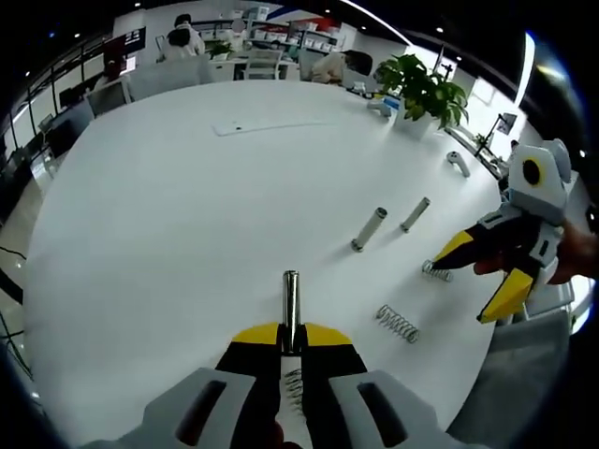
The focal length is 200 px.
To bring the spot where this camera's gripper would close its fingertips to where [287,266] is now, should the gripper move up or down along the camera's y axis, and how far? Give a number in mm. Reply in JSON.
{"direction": "up", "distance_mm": 27}

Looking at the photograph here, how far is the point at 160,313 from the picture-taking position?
133mm

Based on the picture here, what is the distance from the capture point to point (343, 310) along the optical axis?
170 mm

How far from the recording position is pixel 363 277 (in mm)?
195

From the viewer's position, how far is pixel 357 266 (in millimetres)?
202

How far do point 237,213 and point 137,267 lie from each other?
12.8cm

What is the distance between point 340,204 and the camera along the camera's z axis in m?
0.256

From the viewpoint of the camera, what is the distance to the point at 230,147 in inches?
11.83

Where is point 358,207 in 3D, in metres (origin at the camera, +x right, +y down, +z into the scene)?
(0.089, -0.036, 0.262)

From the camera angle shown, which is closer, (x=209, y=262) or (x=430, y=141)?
(x=209, y=262)

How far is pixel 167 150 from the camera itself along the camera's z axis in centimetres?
27.5

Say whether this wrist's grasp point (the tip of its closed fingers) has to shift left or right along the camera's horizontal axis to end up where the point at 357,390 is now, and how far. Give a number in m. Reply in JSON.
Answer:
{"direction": "right", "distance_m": 0.017}

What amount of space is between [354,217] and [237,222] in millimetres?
145

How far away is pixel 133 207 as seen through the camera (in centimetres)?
19.2

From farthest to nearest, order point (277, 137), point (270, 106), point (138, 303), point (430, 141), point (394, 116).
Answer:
point (394, 116) → point (430, 141) → point (270, 106) → point (277, 137) → point (138, 303)

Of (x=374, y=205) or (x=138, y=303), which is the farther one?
(x=374, y=205)

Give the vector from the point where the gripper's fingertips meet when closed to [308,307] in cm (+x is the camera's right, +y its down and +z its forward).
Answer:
(0.9, 0.7, 5.1)

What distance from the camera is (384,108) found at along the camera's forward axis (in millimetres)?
683

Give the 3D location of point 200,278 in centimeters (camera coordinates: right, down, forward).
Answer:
(-8.5, 4.1, 16.3)

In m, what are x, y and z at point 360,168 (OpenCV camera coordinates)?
(0.120, -0.116, 0.330)

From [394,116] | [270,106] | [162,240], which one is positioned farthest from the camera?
[394,116]

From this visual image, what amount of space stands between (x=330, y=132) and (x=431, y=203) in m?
0.274

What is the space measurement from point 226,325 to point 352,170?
0.298 m

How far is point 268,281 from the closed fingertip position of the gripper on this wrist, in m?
0.067

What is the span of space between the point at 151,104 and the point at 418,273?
0.874 m

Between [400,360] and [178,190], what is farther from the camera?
[178,190]

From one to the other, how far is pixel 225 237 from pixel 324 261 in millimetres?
104
